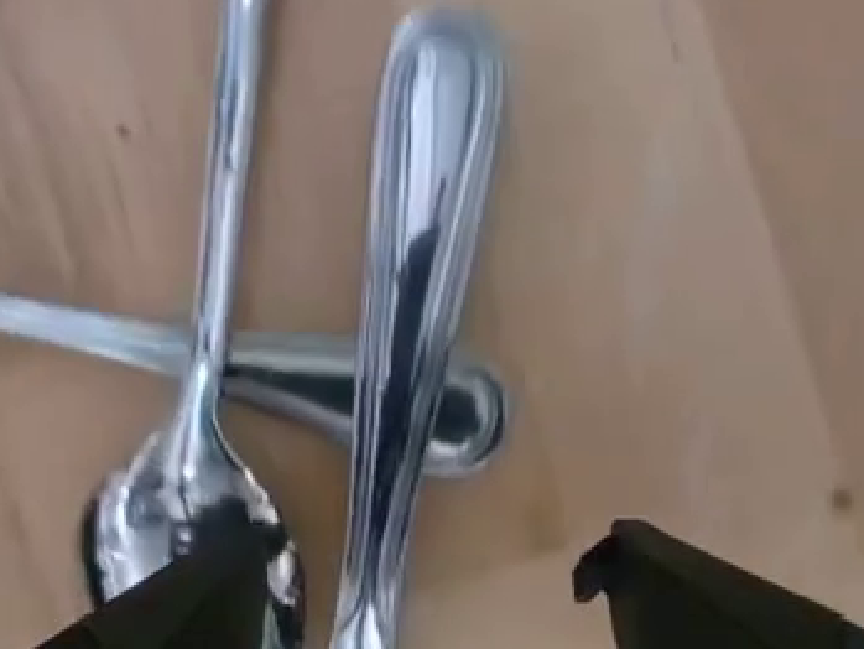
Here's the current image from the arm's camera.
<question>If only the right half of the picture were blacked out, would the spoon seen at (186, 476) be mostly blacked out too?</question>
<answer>No</answer>
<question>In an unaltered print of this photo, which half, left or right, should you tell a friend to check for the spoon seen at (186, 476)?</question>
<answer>Left</answer>
